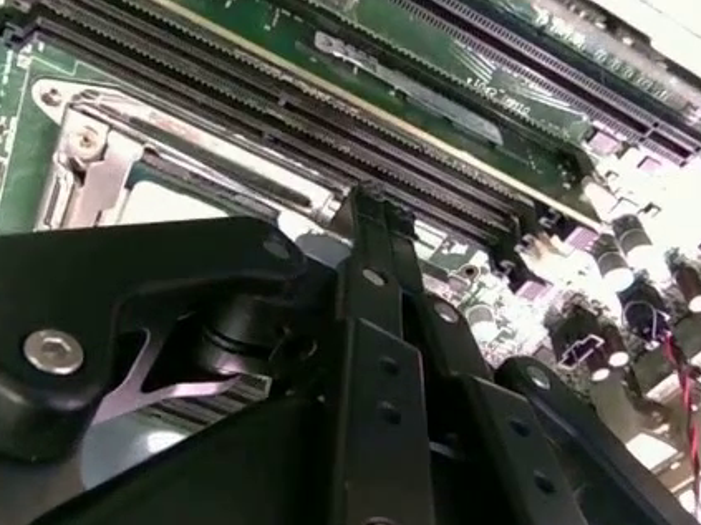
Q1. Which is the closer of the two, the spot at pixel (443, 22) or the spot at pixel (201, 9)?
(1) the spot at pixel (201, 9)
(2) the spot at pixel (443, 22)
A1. (1)

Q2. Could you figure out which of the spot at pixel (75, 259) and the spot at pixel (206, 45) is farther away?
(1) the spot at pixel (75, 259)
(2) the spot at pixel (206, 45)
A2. (2)

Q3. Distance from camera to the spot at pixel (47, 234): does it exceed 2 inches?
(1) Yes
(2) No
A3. (1)

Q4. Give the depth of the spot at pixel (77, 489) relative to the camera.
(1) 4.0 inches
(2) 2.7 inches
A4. (2)

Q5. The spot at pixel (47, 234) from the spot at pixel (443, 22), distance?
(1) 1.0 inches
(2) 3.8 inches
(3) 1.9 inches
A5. (2)

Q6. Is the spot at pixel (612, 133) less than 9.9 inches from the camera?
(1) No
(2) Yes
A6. (2)

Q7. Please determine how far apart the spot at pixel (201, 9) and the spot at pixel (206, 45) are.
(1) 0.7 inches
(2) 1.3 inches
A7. (2)

